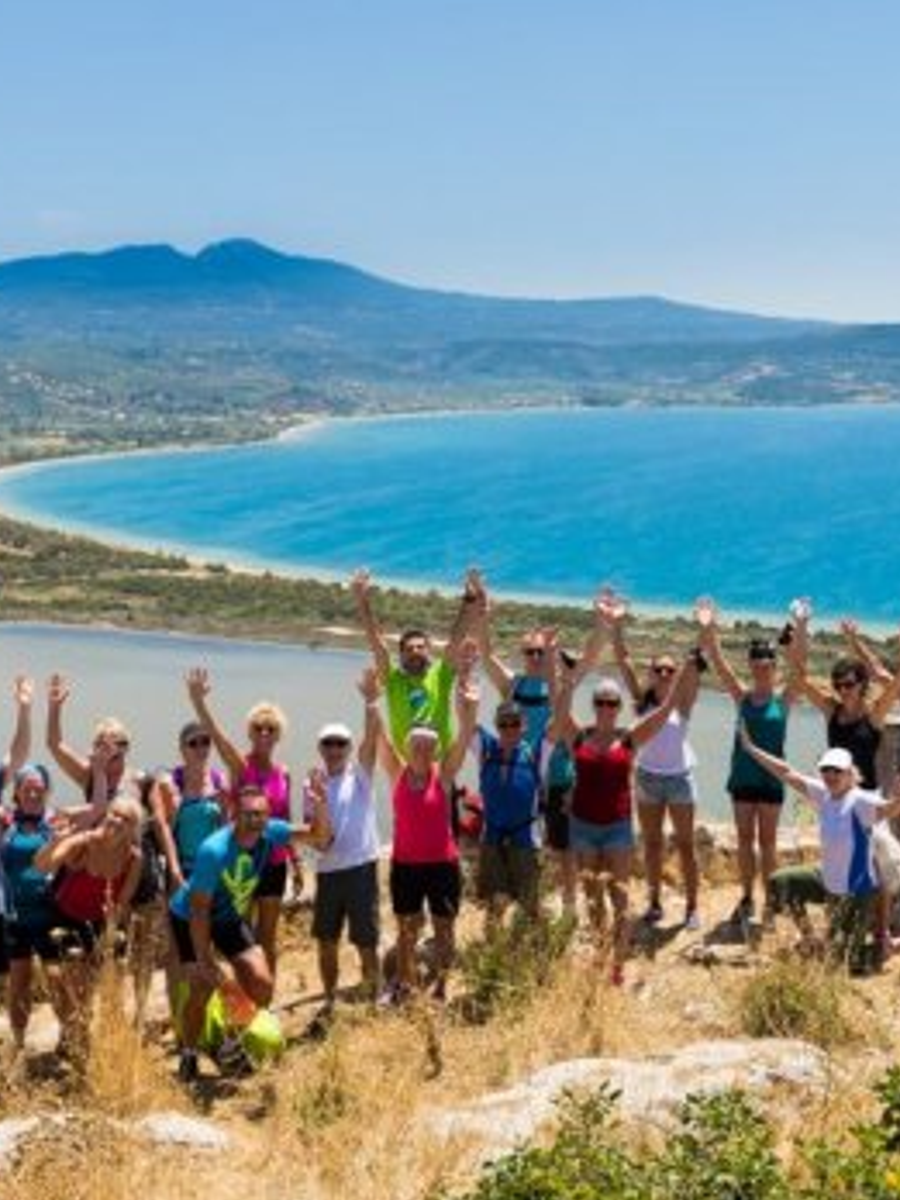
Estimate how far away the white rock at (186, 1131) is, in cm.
523.6
